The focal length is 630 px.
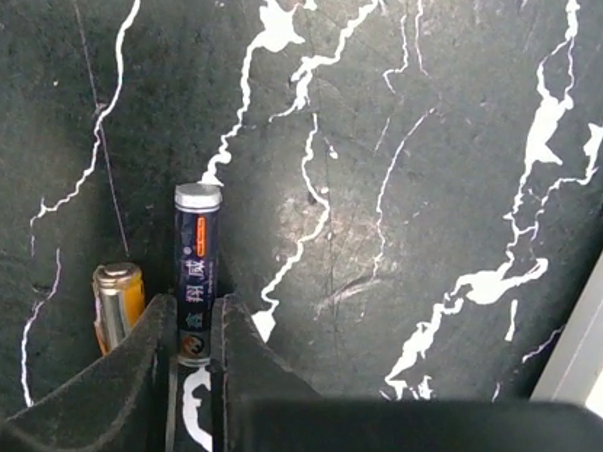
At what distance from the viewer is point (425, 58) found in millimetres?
140

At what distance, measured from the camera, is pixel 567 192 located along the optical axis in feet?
0.511

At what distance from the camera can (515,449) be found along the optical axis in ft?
0.112

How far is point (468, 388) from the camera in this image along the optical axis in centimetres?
17.1

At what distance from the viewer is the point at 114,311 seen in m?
0.137

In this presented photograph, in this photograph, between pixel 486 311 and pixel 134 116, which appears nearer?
pixel 134 116

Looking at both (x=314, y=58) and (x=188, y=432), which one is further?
(x=188, y=432)

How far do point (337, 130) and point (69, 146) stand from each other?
5.9 centimetres

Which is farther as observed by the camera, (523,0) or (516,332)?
(516,332)

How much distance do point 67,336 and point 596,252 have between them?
0.429ft

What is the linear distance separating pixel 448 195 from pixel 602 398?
0.192 ft

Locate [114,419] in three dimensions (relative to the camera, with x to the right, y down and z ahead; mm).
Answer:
(-23, 23, 74)

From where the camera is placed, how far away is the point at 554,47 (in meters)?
0.144

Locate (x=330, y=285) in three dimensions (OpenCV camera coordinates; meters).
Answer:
(0.007, 0.014, 0.154)

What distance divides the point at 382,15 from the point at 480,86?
1.07 inches

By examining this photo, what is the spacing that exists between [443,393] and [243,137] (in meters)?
0.086

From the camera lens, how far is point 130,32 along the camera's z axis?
12.8 centimetres

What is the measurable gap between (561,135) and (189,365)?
0.331 ft

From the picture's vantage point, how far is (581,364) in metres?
0.156

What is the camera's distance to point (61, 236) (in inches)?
5.48

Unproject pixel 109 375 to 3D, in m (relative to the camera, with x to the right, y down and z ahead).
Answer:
(-0.029, 0.022, 0.091)
